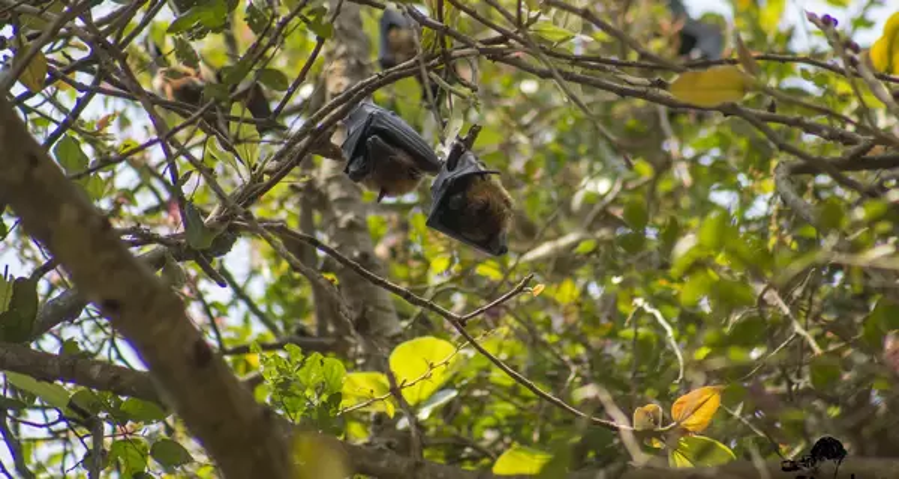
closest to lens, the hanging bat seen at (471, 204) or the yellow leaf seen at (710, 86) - the yellow leaf
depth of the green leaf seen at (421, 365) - 2.9m
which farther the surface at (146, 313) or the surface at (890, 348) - the surface at (890, 348)
